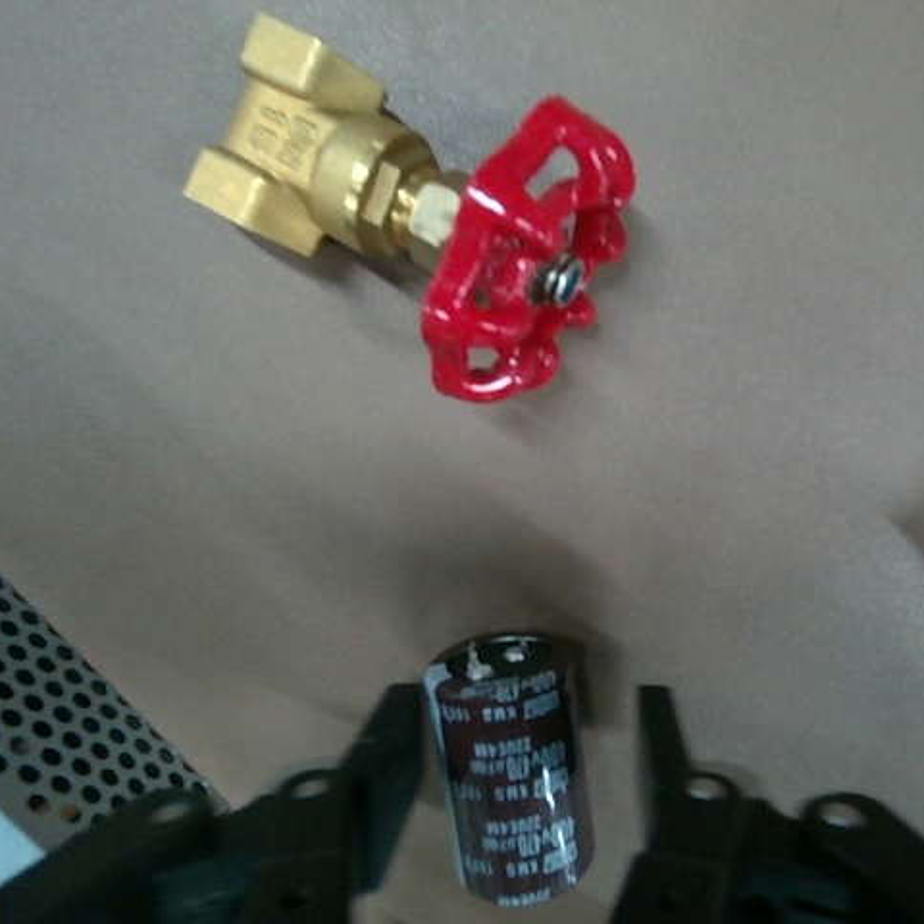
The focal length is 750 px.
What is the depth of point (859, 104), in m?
0.148
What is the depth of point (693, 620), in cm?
16.5
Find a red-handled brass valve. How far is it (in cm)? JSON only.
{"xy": [312, 162], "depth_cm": 12.5}
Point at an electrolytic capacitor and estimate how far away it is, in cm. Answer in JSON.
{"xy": [501, 692], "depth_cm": 13.9}
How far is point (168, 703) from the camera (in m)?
0.167
